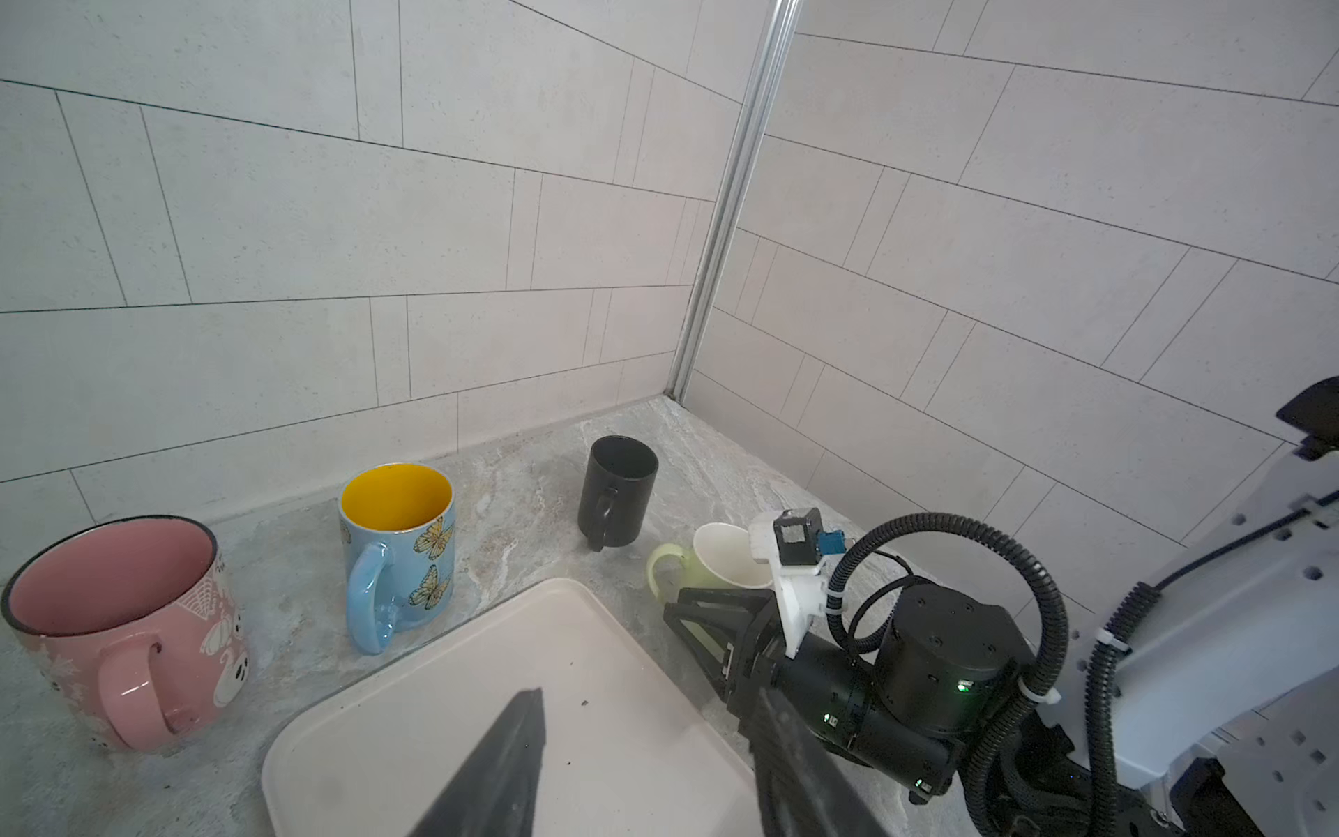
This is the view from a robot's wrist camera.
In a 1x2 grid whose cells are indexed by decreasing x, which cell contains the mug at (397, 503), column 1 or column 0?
Column 1.
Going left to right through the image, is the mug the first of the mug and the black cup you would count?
Yes.
